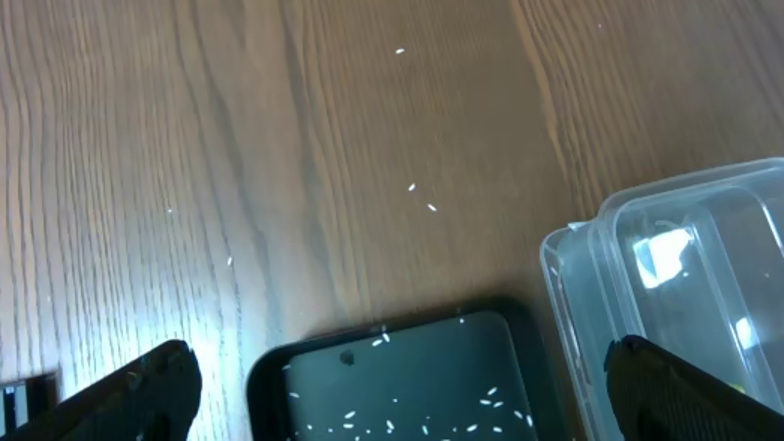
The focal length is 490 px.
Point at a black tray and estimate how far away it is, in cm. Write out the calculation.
Location: (403, 374)
Edges: (248, 380), (552, 380)
Size in pixels = 552 - 248 = 304 px
Actual size ≈ 20.7 cm
Depth = focal length × actual size / size in pixels = 490 × 20.7 / 304 = 33.4 cm
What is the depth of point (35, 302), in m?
0.324
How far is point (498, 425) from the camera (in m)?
0.328
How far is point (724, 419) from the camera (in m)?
0.064
